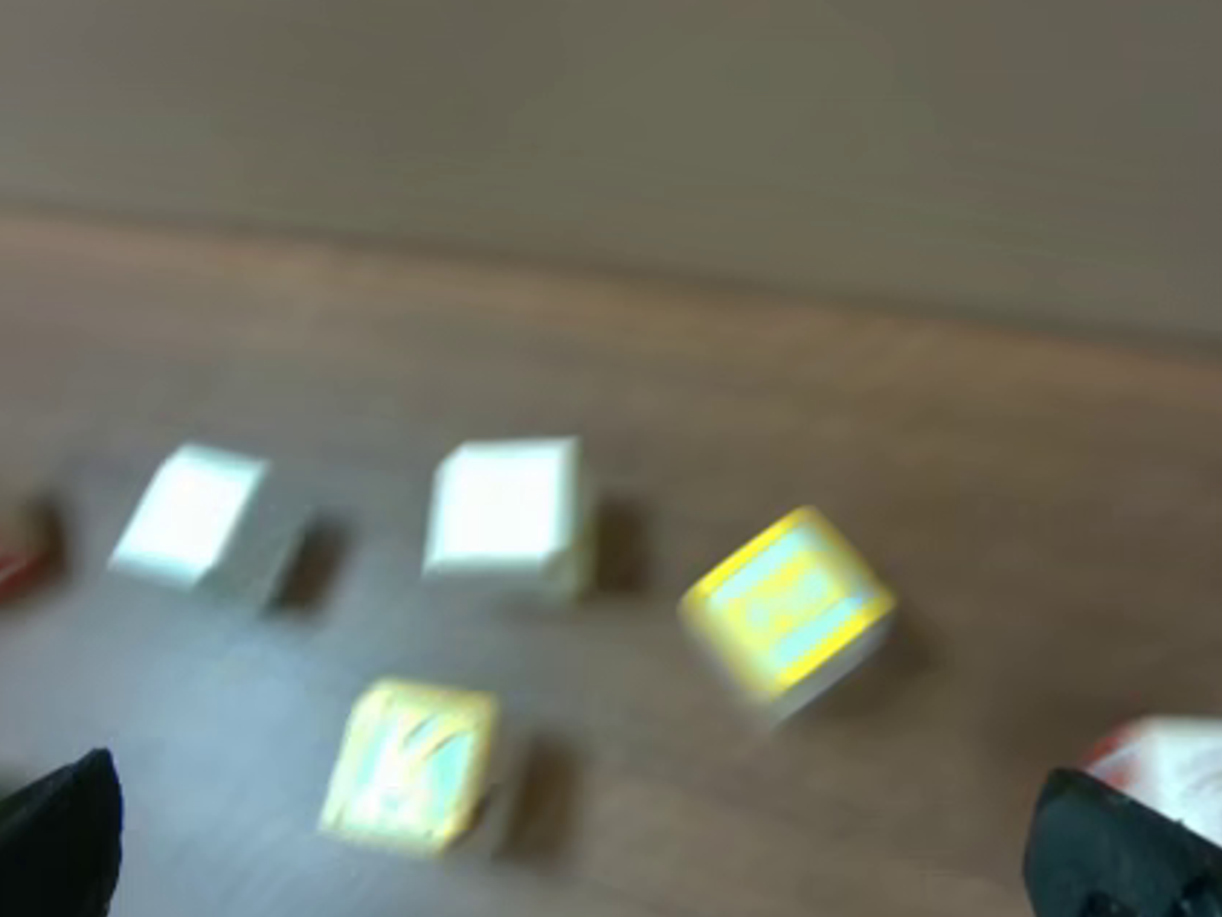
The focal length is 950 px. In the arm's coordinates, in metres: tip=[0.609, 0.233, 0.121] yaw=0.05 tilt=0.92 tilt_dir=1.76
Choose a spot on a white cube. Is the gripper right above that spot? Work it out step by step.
White cube: at (515, 509)
Where the gripper would land: (677, 891)
Gap right in the image ≈ -0.033 m
Gap up in the image ≈ 0.081 m
Image right, in the arm's axes = (cos(yaw), sin(yaw)) = (cos(0.05), sin(0.05)) = (0.999, 0.050)
Image up, in the arm's axes = (-sin(yaw), cos(yaw)) = (-0.050, 0.999)
Move = gap right × image right + gap up × image up = -0.033 × (0.999, 0.050) + 0.081 × (-0.050, 0.999) = (-0.037, 0.079) m
Target = tip + move = (0.609, 0.233) + (-0.037, 0.079) = (0.572, 0.312) m
Length of the move = √((-0.037)² + 0.079²) = 0.087 m
Lined up (within 0.02 m)? 0.087 ≥ 0.02, so no
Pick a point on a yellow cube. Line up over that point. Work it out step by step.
Yellow cube: at (413, 770)
Where the gripper would land: (677, 891)
Gap right in the image ≈ -0.053 m
Gap up in the image ≈ 0.022 m
Image right, in the arm's axes = (cos(yaw), sin(yaw)) = (cos(0.05), sin(0.05)) = (0.999, 0.050)
Image up, in the arm's axes = (-sin(yaw), cos(yaw)) = (-0.050, 0.999)
Move = gap right × image right + gap up × image up = -0.053 × (0.999, 0.050) + 0.022 × (-0.050, 0.999) = (-0.054, 0.019) m
Target = tip + move = (0.609, 0.233) + (-0.054, 0.019) = (0.555, 0.252) m
Length of the move = √((-0.054)² + 0.019²) = 0.057 m
Lined up before moving (within 0.02 m)? 0.057 ≥ 0.02, so no
